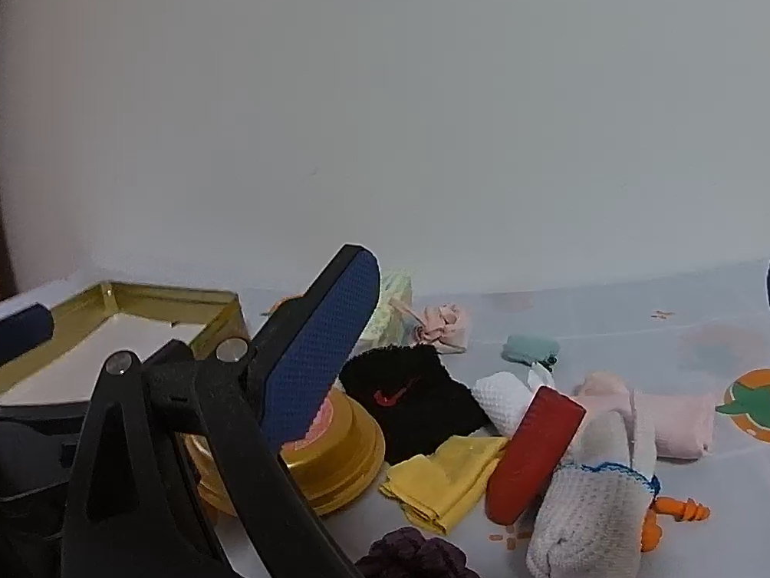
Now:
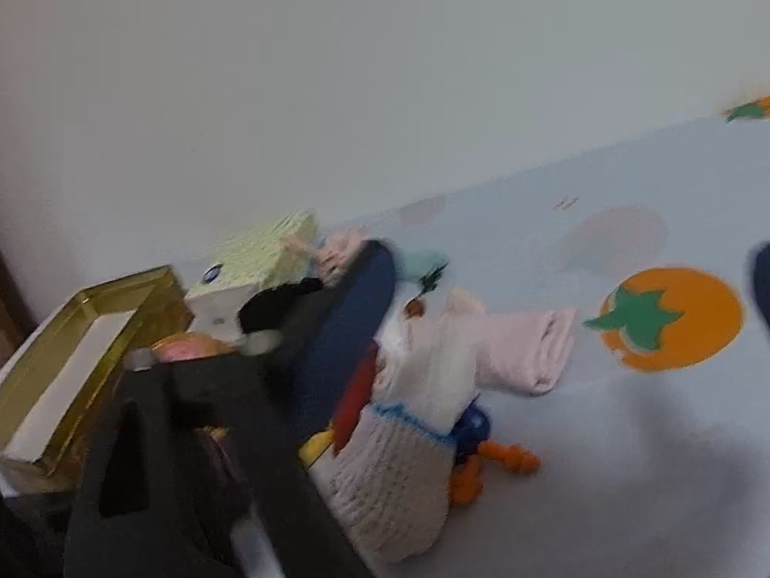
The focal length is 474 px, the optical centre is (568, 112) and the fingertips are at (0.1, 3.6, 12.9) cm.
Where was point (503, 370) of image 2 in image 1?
[669, 439]
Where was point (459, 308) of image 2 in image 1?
[600, 389]
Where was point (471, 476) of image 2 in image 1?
[651, 524]
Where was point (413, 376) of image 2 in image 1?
[603, 442]
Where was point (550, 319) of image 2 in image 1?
[702, 398]
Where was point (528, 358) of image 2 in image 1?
[696, 429]
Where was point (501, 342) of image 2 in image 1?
[668, 418]
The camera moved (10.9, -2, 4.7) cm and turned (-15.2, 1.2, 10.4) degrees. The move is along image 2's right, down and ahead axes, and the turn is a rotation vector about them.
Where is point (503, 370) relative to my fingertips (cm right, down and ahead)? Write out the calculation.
Match in image 1: (669, 439)
Lens distortion: too large to triangulate
Depth ≈ 20.9 cm
Right of the camera ≈ -3.2 cm
Down from the camera ≈ 12.8 cm
Offset = (right, down, depth) − fingertips = (-3.2, 12.8, 20.9) − (0.1, 3.6, 12.9) = (-3.3, 9.2, 8.0) cm
Between the fingers? no
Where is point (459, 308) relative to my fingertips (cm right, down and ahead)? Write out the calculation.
Match in image 1: (600, 389)
Lens distortion: too large to triangulate
Depth ≈ 26.4 cm
Right of the camera ≈ -6.6 cm
Down from the camera ≈ 11.9 cm
Offset = (right, down, depth) − fingertips = (-6.6, 11.9, 26.4) − (0.1, 3.6, 12.9) = (-6.7, 8.3, 13.5) cm
Between the fingers? no
